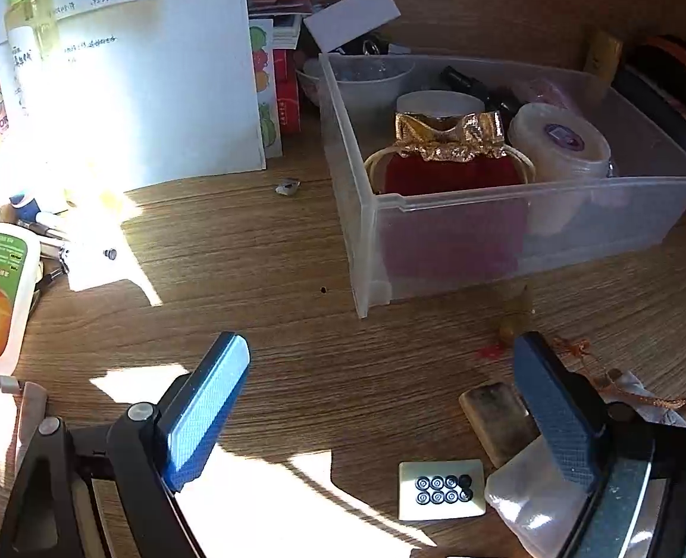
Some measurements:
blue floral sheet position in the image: no blue floral sheet visible
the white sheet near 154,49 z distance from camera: 18 cm
